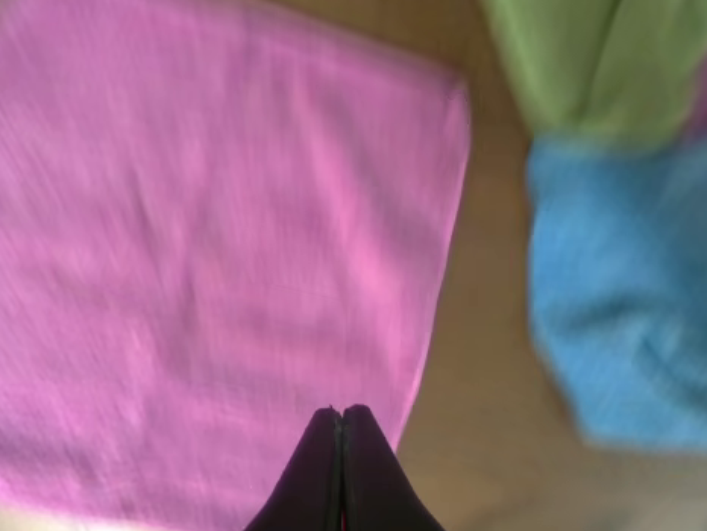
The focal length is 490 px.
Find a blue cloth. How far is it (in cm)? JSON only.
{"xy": [678, 266], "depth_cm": 28.5}
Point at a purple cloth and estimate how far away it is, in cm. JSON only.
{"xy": [196, 157], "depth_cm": 27.6}
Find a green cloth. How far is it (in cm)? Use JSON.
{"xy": [604, 50], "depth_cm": 28.7}
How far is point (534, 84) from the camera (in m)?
0.29
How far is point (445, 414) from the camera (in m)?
0.30
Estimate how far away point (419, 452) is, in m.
0.30
